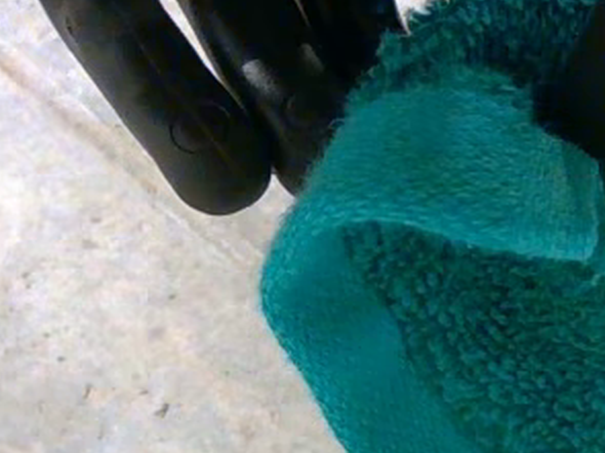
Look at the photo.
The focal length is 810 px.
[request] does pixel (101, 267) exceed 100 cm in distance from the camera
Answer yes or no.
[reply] no
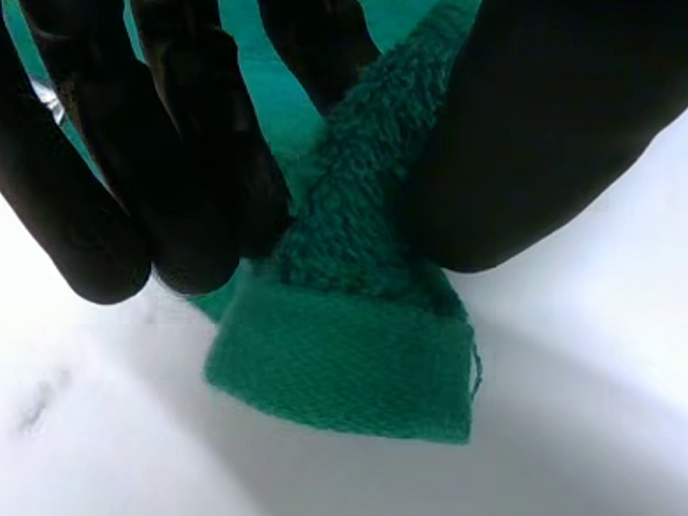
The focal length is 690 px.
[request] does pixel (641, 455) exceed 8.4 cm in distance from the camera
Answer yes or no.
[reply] yes
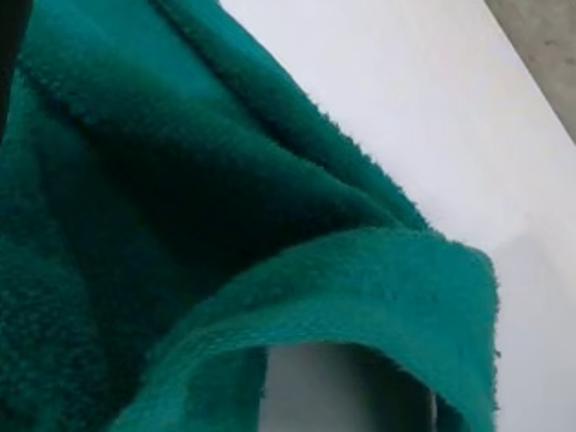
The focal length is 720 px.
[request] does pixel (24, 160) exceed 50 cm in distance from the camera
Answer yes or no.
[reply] no
